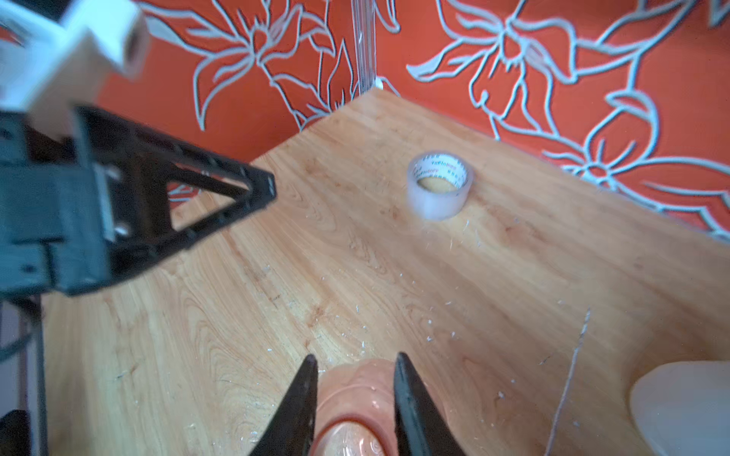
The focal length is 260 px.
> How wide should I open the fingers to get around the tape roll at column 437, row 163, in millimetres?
87
